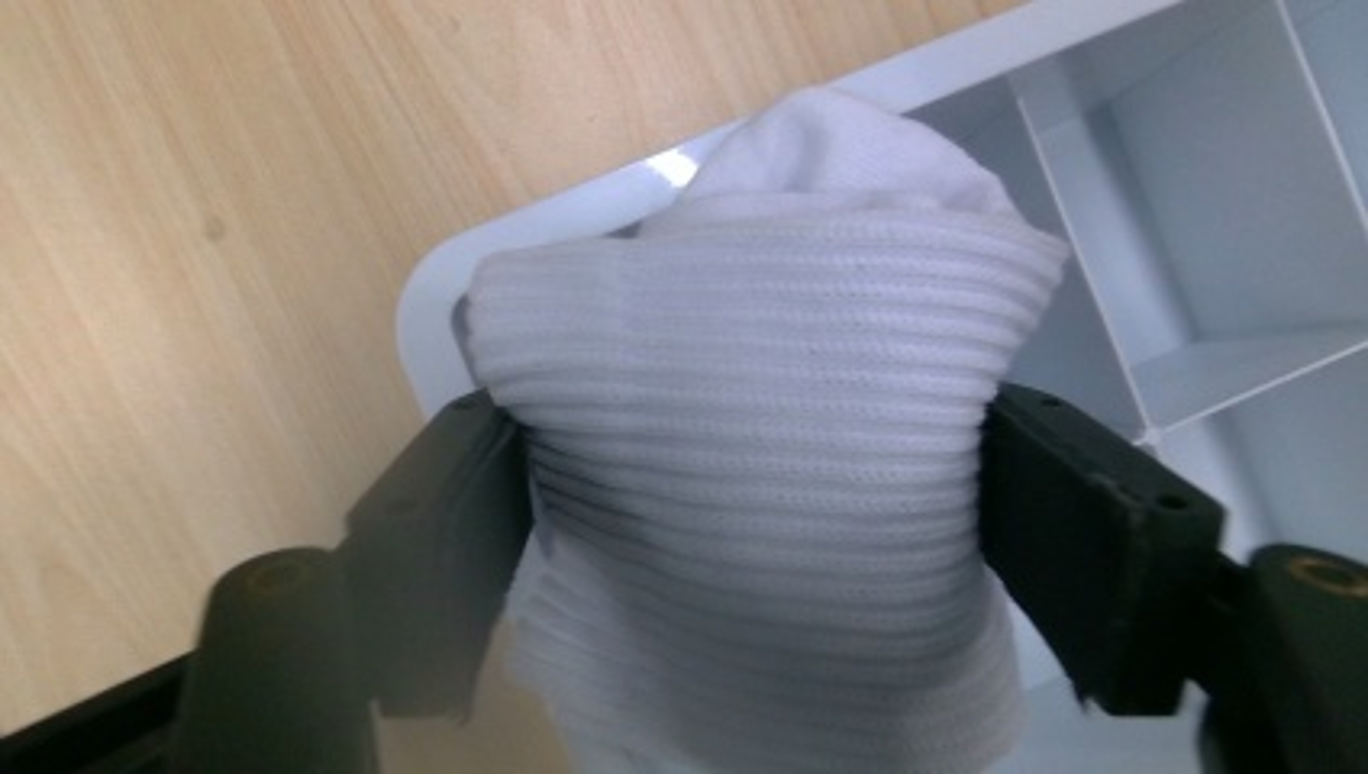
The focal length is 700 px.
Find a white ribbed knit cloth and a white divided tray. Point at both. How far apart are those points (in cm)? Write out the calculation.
White ribbed knit cloth: at (743, 362), depth: about 7.7 cm
White divided tray: at (1166, 127), depth: about 17.9 cm
Gap in the image plane: about 13.4 cm
Depth gap = 17.9 - 7.7 = 10.2 cm
Straight-line distance = sqrt(gap in the image plane^2 + depth gap^2) = sqrt(13.4^2 + 10.2^2) = 16.8 cm
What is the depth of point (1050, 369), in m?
0.166
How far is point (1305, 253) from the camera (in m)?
0.158
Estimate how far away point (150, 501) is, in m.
0.189
